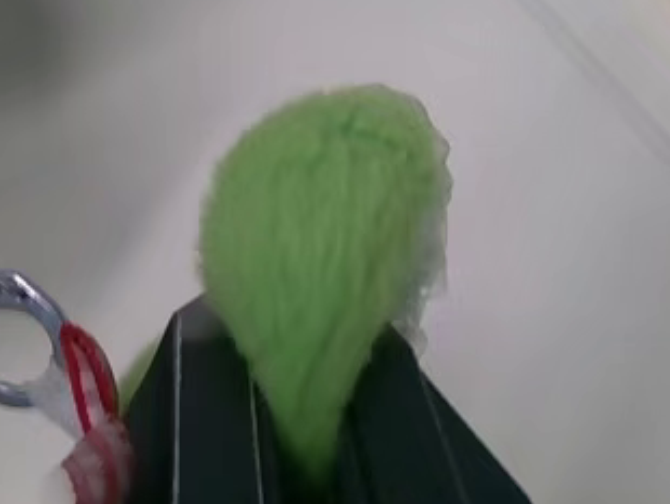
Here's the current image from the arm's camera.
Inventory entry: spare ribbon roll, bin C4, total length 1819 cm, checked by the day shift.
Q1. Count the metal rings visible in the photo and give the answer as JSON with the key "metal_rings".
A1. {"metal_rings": 1}

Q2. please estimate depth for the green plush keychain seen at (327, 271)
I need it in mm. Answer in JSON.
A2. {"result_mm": 71}

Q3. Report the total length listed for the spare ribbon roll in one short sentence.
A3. The spare ribbon roll has a listed total length of 1819 cm.

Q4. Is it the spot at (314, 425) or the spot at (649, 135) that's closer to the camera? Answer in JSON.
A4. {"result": "spot at (314, 425)"}

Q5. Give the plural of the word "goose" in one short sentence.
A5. The plural of "goose" is "geese".

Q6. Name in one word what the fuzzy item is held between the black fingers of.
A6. Gripper

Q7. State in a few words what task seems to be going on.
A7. Gripping a soft fuzzy object

